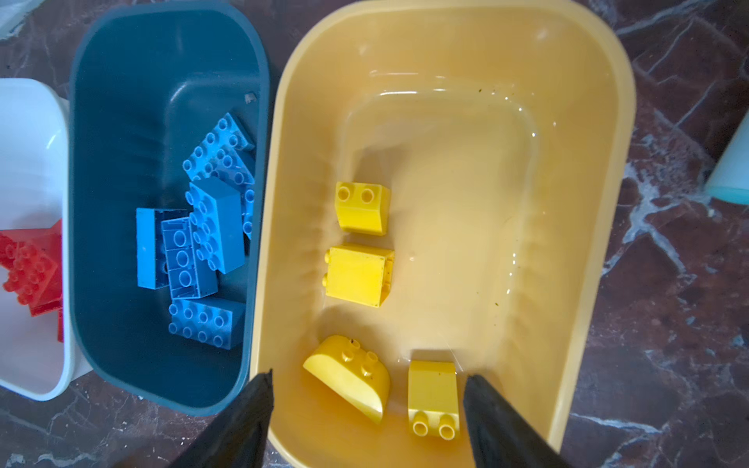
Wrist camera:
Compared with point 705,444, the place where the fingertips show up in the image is higher.
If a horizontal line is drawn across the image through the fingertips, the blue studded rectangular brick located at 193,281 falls above it.
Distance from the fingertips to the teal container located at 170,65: 264mm.
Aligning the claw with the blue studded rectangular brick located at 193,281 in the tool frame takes 142mm left and 45mm down.
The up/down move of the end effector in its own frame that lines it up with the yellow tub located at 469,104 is 82mm up.
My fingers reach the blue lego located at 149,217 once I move 174mm left, 3mm up and 140mm forward.
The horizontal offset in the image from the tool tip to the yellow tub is 72mm right.
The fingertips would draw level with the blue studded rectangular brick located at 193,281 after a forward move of 122mm.
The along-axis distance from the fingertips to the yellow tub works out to 131mm.
